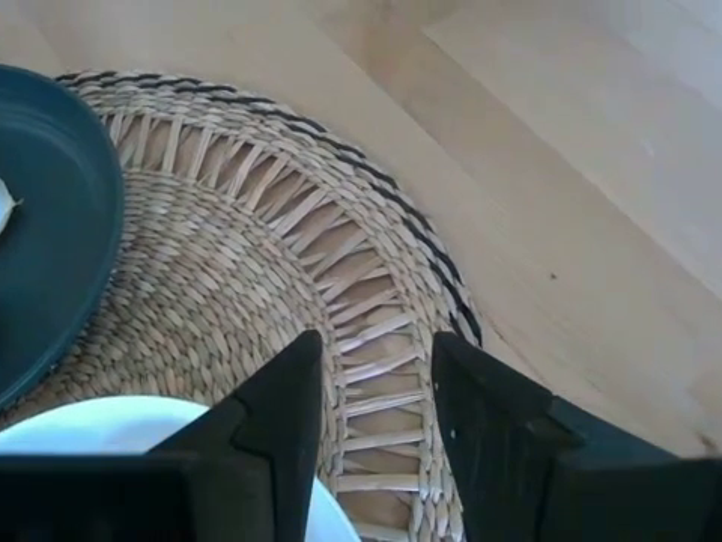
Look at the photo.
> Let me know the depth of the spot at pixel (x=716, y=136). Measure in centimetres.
27.2 centimetres.
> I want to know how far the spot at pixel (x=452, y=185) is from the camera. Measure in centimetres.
25.6 centimetres.
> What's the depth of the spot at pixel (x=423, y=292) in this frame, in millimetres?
227 millimetres.
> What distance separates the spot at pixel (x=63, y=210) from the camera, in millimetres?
229 millimetres.
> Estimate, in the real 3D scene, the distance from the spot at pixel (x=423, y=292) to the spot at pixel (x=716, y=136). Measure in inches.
7.5 inches.
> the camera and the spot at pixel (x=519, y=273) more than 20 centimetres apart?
Yes.
